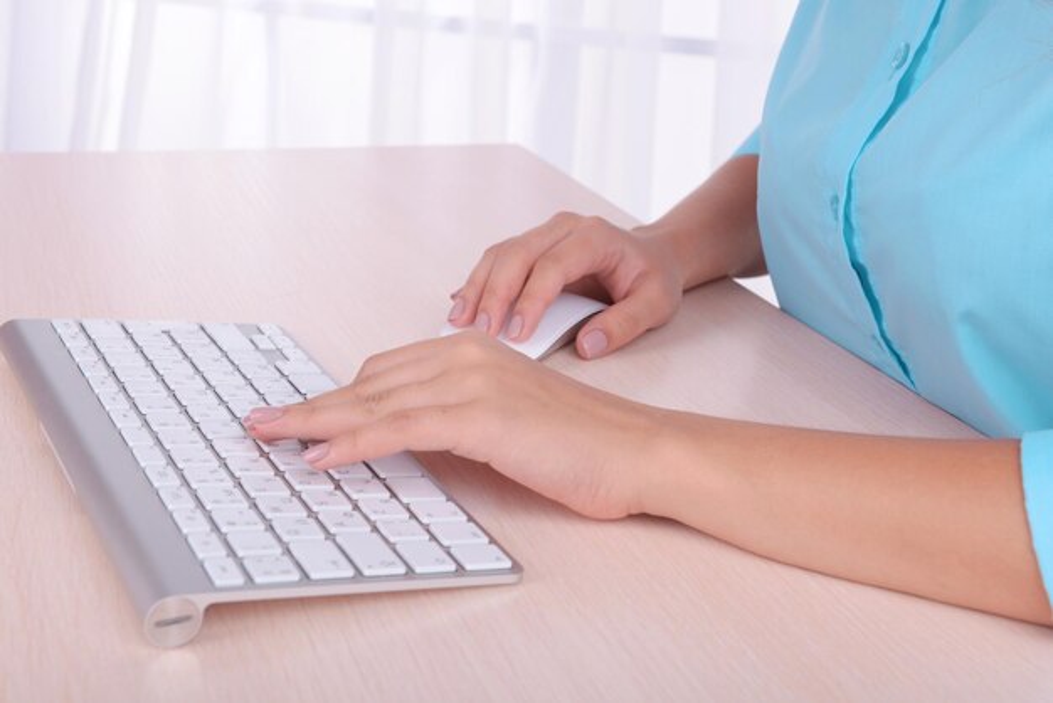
- gripper opening for the white keyboard key at [370, 554]: 1.5cm.
- closer to camera (the white computer mouse vs the white keyboard key at [370, 554]): The white keyboard key.
